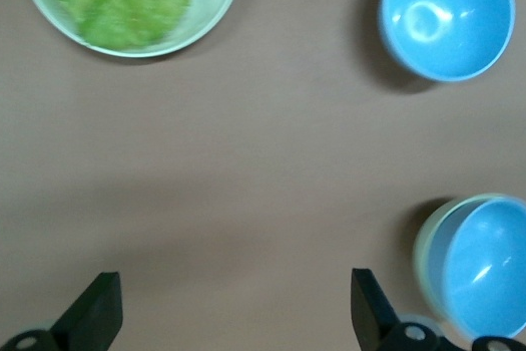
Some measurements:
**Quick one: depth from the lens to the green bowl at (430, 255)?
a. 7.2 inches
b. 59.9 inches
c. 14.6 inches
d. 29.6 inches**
c

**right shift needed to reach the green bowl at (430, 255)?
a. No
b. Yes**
b

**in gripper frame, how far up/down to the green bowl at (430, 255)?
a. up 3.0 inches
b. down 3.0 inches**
b

